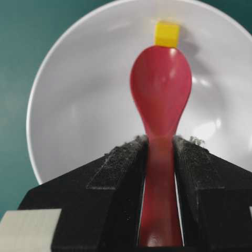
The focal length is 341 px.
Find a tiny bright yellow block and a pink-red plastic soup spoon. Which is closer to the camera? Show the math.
Tiny bright yellow block: pixel (167, 34), depth ≈ 20.5 cm
Pink-red plastic soup spoon: pixel (160, 120), depth ≈ 17.8 cm
Comparison: 17.8 < 20.5
Closer: pink-red plastic soup spoon
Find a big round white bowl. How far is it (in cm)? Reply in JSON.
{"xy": [74, 105], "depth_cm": 23.0}
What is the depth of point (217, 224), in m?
0.078
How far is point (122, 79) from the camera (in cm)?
24.5
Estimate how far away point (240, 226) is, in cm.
7.7
